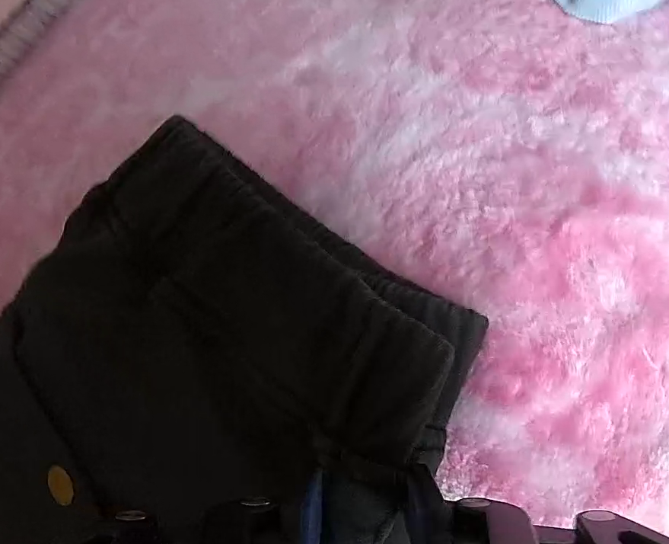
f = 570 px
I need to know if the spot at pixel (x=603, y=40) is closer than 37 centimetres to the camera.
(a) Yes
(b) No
a
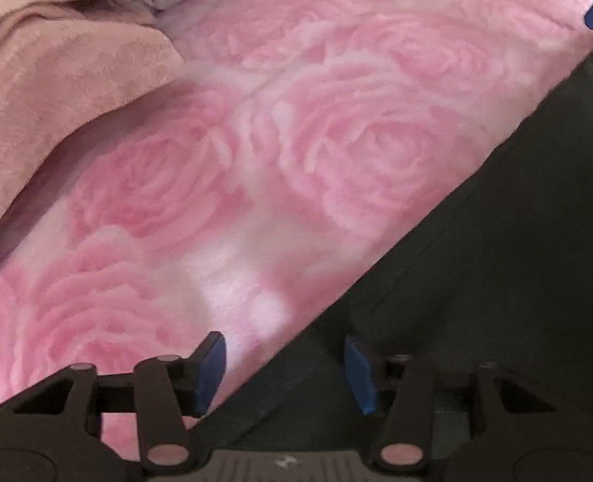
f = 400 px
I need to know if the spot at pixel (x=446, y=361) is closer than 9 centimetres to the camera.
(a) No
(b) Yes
a
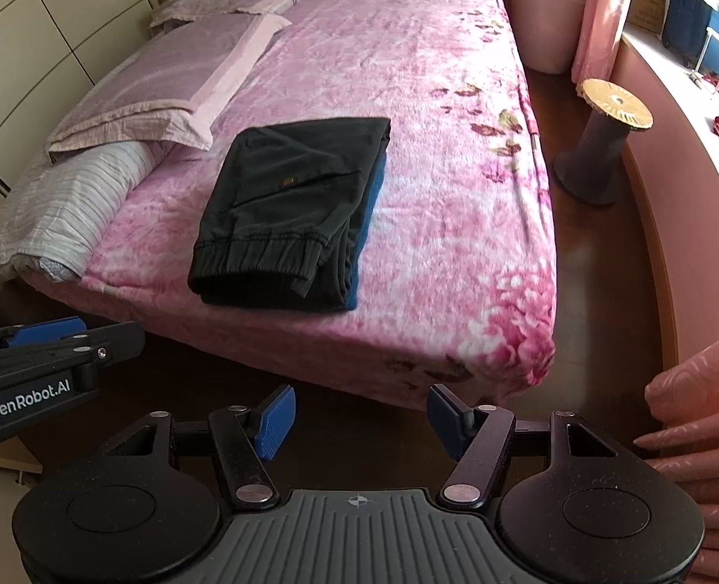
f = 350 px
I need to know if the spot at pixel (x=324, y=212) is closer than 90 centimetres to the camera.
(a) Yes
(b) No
a
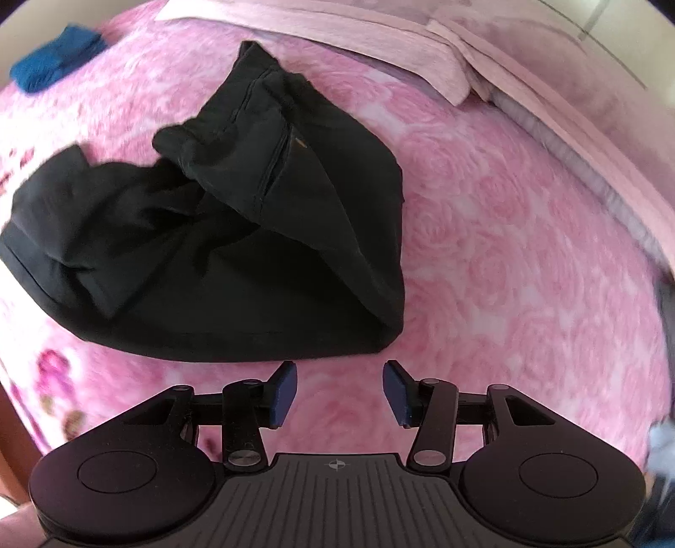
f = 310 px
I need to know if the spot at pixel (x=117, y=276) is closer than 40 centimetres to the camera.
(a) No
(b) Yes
b
